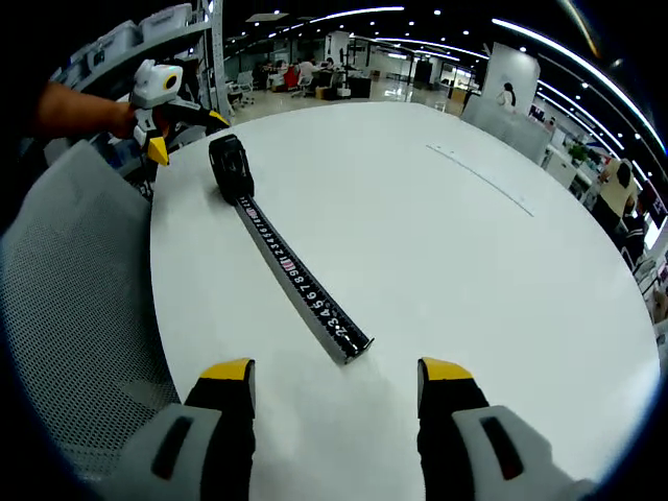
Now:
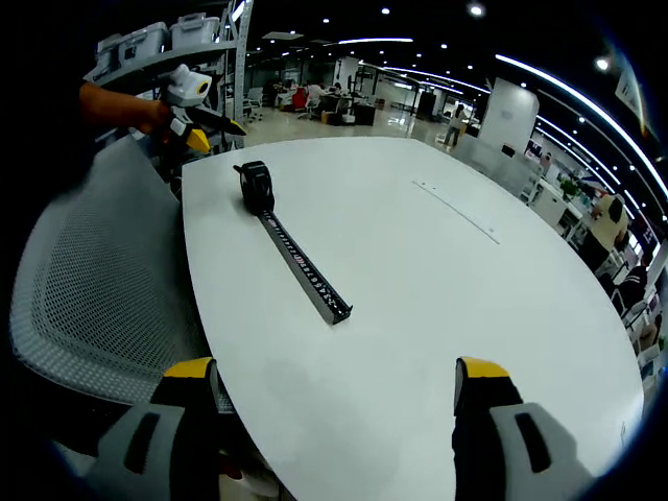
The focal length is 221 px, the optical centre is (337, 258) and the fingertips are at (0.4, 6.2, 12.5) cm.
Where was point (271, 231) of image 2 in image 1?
[250, 224]
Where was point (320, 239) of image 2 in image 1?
[314, 225]
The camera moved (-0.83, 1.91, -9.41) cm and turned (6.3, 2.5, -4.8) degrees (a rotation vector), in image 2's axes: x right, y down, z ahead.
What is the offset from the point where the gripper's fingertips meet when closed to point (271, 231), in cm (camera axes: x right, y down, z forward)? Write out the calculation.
In image 1: (250, 224)
Lens distortion: too large to triangulate
Depth by eye: about 33.6 cm
Right of the camera: about -10.3 cm
Down from the camera: about -4.3 cm
From the fingertips = (right, down, depth) - fingertips = (-10.3, -4.3, 33.6) - (0.4, 6.2, 12.5) = (-10.7, -10.5, 21.1) cm
Would closing now pinch that exact spot? no
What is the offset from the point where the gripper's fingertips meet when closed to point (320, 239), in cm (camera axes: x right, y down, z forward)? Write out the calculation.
In image 1: (314, 225)
Lens distortion: small
Corrected for the turn = (314, 225) rotated by (-6.3, -2.5, 4.8) degrees = (306, 247)
Shift in x = 306 - 320 = -14 px
Pixels from centre = 306 - 337 = -31 px
Depth = (focal length * move right - pixels from centre * move ahead) / shift = (221 * (-0.83) - (-31) * (-9.41)) / (-14) = (-183.43 - 291.71) / (-14) = -475.14 / (-14) = 33.9 cm
Right of the camera = (x - centre x) * depth / focal length = (320 - 337) * 33.9 / 221 = -2.6 cm
Down from the camera = (y - centre y) * depth / focal length = (239 - 258) * 33.9 / 221 = -2.9 cm
From the fingertips = (right, down, depth) - fingertips = (-2.6, -2.9, 33.9) - (0.4, 6.2, 12.5) = (-3.0, -9.1, 21.4) cm
Would closing now pinch that exact spot? no
